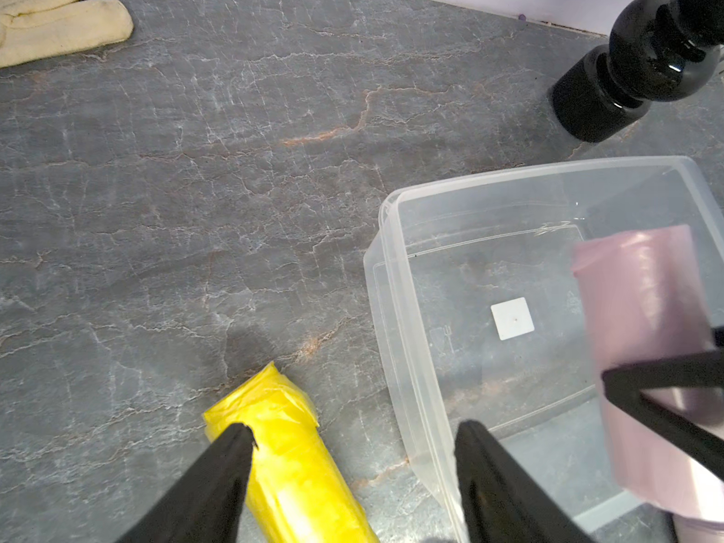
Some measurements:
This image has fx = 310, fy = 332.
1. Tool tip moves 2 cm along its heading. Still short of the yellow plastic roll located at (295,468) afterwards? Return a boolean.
true
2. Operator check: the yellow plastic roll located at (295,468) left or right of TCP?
left
